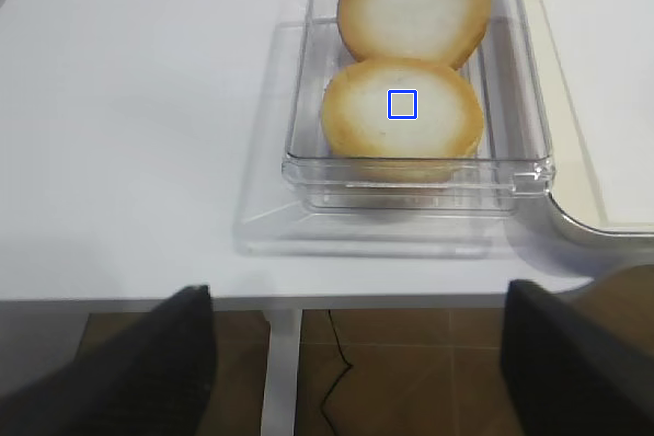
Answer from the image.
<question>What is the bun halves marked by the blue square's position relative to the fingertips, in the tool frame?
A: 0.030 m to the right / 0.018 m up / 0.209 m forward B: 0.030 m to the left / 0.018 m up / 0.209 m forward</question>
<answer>A</answer>
